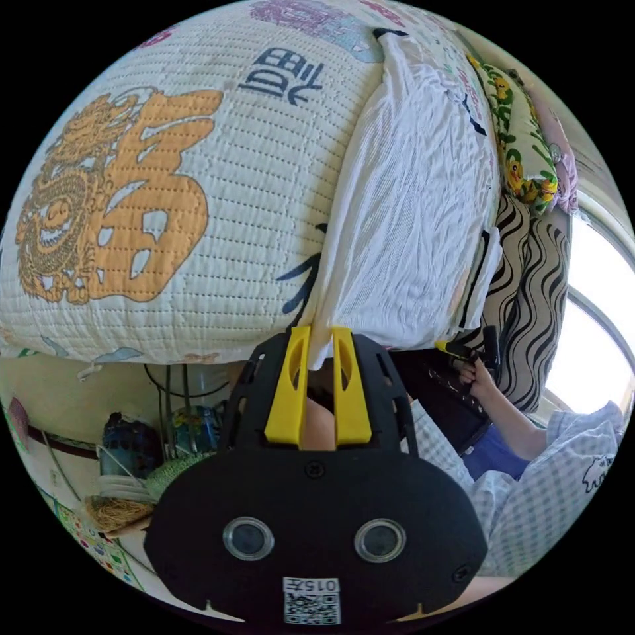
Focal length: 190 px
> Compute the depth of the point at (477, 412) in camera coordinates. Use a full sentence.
The camera sees the point at (477, 412) at a depth of 16.9 inches.
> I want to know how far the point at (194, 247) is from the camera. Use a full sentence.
Measured from the camera, the point at (194, 247) is 3.3 inches away.
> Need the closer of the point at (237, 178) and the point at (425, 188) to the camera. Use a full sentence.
Between the point at (237, 178) and the point at (425, 188), the one that comes first in depth is the point at (237, 178).
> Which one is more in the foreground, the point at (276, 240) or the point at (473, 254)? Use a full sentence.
Between the point at (276, 240) and the point at (473, 254), the one more in the foreground is the point at (276, 240).
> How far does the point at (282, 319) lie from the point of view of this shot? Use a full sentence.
The point at (282, 319) sits 5.4 inches from the camera.
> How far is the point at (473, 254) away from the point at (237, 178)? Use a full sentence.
The 3D distance between the point at (473, 254) and the point at (237, 178) comes to 21.8 inches.
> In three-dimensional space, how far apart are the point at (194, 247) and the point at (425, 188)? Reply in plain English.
Straight-line distance, the point at (194, 247) to the point at (425, 188): 9.5 inches.
